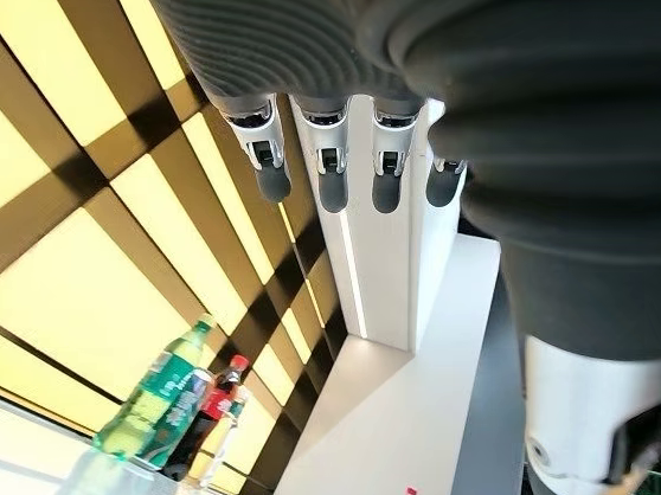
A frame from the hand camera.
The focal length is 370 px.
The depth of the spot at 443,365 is 45.0 inches.
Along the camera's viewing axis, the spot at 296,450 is 40.6 inches out.
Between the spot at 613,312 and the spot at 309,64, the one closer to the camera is the spot at 613,312.
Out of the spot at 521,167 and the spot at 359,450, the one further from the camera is the spot at 359,450.
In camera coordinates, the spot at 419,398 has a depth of 42.5 inches.
